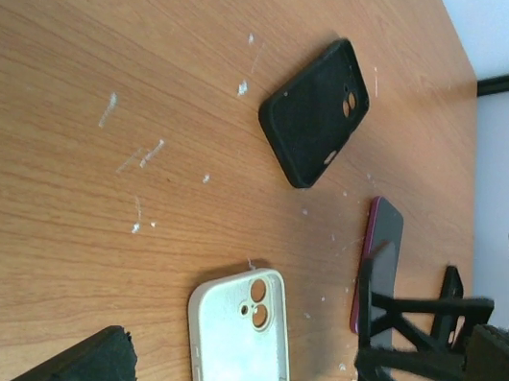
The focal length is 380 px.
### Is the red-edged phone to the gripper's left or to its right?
It's right for the red-edged phone.

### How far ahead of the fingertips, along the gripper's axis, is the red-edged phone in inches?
The red-edged phone is 12 inches ahead.

